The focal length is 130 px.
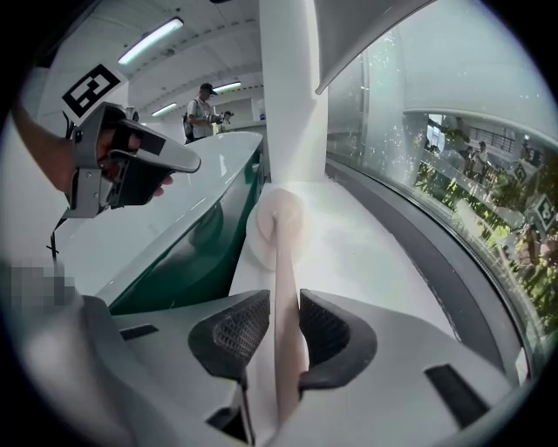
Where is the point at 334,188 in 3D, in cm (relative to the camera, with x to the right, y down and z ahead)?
(18.7, -12.1, 42.0)

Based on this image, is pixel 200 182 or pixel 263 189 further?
pixel 200 182

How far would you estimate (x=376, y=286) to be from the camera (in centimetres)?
14.2

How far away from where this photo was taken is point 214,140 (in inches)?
34.65

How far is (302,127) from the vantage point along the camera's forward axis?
38.2cm

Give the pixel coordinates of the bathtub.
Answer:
(196, 205)

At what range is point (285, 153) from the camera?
1.422 ft

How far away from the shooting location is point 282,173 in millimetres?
475

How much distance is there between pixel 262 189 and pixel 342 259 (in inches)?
14.07

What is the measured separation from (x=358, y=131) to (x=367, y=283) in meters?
0.80

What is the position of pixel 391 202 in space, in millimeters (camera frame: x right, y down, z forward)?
(227, -42, 219)

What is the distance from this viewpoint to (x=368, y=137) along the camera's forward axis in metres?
0.53

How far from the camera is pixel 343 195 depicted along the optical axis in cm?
36.6

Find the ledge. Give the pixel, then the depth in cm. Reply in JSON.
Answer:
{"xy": [374, 244], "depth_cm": 20.0}

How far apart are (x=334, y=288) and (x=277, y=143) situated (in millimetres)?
452

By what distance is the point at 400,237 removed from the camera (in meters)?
0.19

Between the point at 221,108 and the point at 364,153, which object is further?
the point at 221,108

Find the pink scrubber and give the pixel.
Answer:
[277, 230]

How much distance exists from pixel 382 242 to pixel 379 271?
0.229 ft

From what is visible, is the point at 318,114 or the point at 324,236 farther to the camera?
the point at 318,114
